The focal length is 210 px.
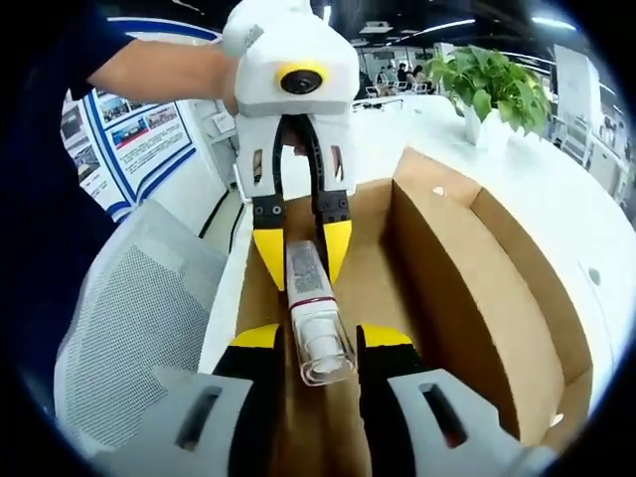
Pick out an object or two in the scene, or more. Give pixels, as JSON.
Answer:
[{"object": "gray mesh chair", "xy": [139, 309]}, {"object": "white table", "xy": [585, 199]}, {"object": "small see-through spray bottle", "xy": [311, 299]}, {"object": "lid", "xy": [542, 299]}, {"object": "green plant", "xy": [491, 79]}]

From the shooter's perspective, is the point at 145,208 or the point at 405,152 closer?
the point at 405,152

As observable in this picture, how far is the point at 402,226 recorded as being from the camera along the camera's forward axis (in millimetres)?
210

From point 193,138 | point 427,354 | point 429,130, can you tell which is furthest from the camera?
point 193,138

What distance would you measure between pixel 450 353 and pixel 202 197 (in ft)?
7.249

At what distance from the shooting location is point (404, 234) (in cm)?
21.0

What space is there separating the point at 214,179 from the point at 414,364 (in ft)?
7.935

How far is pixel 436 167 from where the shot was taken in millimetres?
210

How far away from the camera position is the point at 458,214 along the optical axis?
7.61 inches

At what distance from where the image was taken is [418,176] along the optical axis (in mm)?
215

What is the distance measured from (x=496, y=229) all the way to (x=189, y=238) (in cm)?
44.7

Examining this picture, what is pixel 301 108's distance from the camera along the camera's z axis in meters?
0.120

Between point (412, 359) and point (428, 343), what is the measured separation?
0.122 meters

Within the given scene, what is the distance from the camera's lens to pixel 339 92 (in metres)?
0.103

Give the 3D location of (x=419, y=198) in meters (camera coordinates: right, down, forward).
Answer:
(0.100, -0.036, 0.188)

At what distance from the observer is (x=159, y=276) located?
226 mm

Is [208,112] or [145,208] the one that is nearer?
[145,208]

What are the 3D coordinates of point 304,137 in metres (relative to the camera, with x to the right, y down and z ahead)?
(-0.011, -0.075, 0.150)
